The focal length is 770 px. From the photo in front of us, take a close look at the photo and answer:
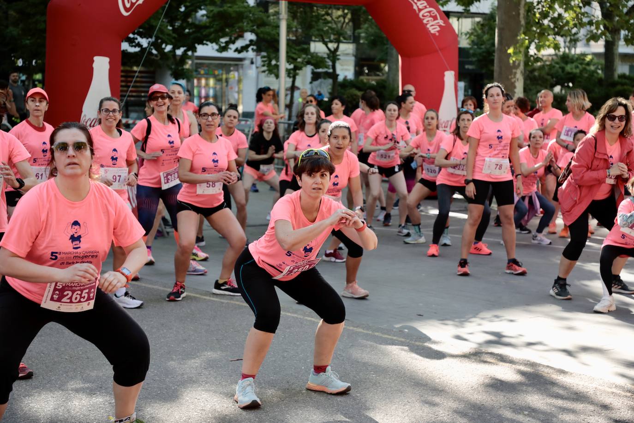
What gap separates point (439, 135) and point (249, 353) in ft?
23.4

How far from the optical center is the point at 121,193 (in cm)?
748

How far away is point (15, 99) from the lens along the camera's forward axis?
1702cm

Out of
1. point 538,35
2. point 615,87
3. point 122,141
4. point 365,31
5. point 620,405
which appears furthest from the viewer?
point 365,31

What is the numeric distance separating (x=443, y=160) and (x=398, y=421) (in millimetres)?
5521

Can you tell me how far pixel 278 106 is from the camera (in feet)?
58.7

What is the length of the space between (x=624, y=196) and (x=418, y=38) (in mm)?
7458

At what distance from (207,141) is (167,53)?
21.9 m

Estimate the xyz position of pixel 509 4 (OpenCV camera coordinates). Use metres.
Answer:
(4.13, -4.43, 16.55)

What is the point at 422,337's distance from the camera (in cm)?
613

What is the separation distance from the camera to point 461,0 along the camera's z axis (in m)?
19.2

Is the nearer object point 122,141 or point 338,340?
point 338,340

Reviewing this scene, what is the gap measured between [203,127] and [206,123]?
9 centimetres

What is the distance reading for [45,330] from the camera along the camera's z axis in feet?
20.1

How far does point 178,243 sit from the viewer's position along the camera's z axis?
287 inches

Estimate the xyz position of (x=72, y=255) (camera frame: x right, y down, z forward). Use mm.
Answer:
(-1152, 205, 3635)

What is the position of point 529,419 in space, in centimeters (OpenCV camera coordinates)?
(122, 119, 441)

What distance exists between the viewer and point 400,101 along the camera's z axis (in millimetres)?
12336

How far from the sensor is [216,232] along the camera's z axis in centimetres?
1169

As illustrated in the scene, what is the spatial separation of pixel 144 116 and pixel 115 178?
26.0 m

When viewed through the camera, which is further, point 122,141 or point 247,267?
point 122,141

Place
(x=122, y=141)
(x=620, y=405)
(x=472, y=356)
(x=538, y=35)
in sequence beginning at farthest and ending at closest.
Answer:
(x=538, y=35), (x=122, y=141), (x=472, y=356), (x=620, y=405)
